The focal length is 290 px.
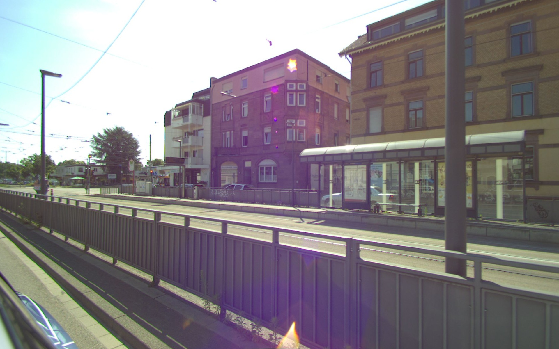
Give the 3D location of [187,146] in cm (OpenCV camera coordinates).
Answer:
(-1177, -351, 3904)

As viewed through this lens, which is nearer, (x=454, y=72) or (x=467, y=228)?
(x=454, y=72)

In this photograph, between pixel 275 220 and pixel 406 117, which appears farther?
pixel 406 117

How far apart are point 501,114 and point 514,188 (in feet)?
14.7

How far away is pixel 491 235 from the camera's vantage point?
864 cm

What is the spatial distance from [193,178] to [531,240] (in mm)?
37696

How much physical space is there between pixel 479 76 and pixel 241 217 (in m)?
12.3

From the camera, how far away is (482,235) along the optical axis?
8.76m

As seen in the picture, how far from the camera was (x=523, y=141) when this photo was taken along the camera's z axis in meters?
8.63

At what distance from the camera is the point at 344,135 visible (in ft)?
119

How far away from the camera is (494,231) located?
8634mm

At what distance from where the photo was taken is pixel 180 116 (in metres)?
42.1

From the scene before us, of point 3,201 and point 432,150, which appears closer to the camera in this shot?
point 432,150

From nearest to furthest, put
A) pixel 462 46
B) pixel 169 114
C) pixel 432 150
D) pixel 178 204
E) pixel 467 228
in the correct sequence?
pixel 462 46
pixel 467 228
pixel 432 150
pixel 178 204
pixel 169 114

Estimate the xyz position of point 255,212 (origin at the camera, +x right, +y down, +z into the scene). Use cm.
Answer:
(-105, 197, 1528)

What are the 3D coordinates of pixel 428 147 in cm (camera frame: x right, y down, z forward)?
(542, -89, 1030)

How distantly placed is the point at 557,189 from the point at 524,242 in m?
12.3

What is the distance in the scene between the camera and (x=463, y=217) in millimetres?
11096

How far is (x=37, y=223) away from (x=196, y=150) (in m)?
32.3

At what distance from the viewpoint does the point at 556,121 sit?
1645 cm

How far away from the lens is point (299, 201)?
1619 centimetres

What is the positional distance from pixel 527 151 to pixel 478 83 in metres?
10.7

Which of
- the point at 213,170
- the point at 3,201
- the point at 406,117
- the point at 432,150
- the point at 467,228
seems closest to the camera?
the point at 467,228
